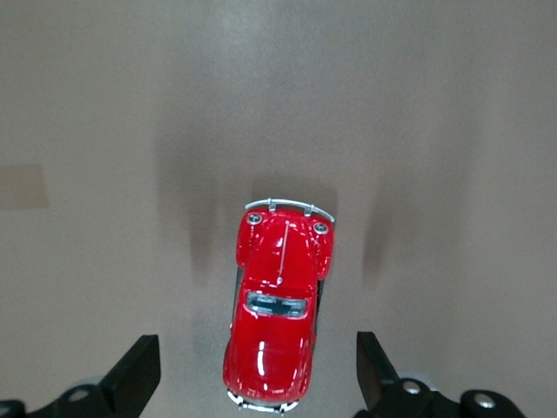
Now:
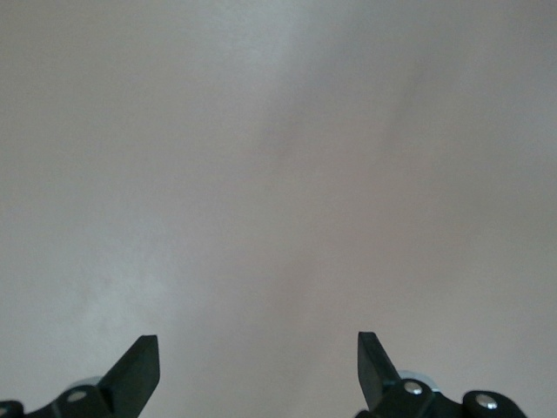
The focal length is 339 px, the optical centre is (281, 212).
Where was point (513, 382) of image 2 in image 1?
out of view
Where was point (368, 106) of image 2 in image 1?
[486, 379]
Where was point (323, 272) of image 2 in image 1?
out of view
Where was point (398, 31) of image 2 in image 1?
[501, 245]
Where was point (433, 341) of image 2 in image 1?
out of view
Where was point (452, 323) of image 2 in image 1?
out of view
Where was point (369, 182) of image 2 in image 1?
out of view
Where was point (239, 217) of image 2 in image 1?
out of view
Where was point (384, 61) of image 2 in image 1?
[490, 301]
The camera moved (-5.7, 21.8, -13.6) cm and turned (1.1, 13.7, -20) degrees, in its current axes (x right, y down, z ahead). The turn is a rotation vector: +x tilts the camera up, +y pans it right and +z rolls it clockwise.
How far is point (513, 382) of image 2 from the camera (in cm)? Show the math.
Same point in image 1: out of view, so can't triangulate
Depth ≈ 40.8 cm
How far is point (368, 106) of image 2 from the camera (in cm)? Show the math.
Same point in image 1: (486, 379)
Lens distortion: small
With the camera's turn undone = (486, 379) rotated by (-1.1, -13.7, 20) degrees = (328, 415)
Parallax in y = 415 - 106 = 309 px
Pixels from centre = 415 - 212 = 203 px
Depth = (focal length * move down - pixels from centre * move ahead) / parallax = (339 * 21.8 - 203 * (-13.6)) / 309 = (7390.2 - (-2760.8)) / 309 = 10151 / 309 = 32.9 cm
